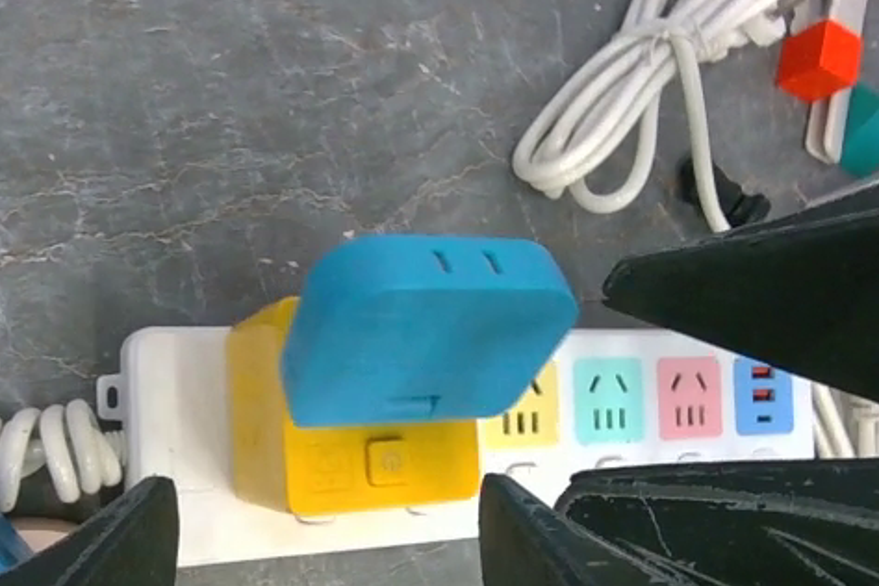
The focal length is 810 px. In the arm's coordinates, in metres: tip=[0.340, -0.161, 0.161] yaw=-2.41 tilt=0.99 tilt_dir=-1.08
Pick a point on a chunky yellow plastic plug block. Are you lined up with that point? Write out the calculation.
Chunky yellow plastic plug block: pixel (314, 471)
Spot straight below the gripper: (201, 477)
Offset right in the picture: about 0.019 m
Offset up in the picture: about 0.003 m
Picture right, in the arm's axes = (cos(yaw), sin(yaw)) = (cos(-2.41), sin(-2.41)) = (-0.744, -0.668)
Picture up, in the arm's axes = (-sin(yaw), cos(yaw)) = (0.668, -0.744)
Move = offset right * picture right + offset up * picture up = 0.019 * (-0.744, -0.668) + 0.003 * (0.668, -0.744) = (-0.012, -0.015) m
Target = tip + move = (0.340, -0.161) + (-0.012, -0.015) = (0.328, -0.176) m
Distance to move = sqrt((-0.012)^2 + (-0.015)^2) = 0.019 m
Lined up (within 0.02 m)? 0.019 < 0.02, so yes
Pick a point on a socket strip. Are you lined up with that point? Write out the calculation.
Socket strip: pixel (167, 401)
Spot straight below the gripper: (201, 477)
Offset right in the picture: about -0.011 m
Offset up in the picture: about 0.024 m
Picture right, in the arm's axes = (cos(yaw), sin(yaw)) = (cos(-2.41), sin(-2.41)) = (-0.744, -0.668)
Picture up, in the arm's axes = (-sin(yaw), cos(yaw)) = (0.668, -0.744)
Move = offset right * picture right + offset up * picture up = -0.011 * (-0.744, -0.668) + 0.024 * (0.668, -0.744) = (0.024, -0.011) m
Target = tip + move = (0.340, -0.161) + (0.024, -0.011) = (0.364, -0.172) m
Distance to move = sqrt(0.024^2 + (-0.011)^2) = 0.026 m
Lined up (within 0.02 m)? 0.026 >= 0.02, so no
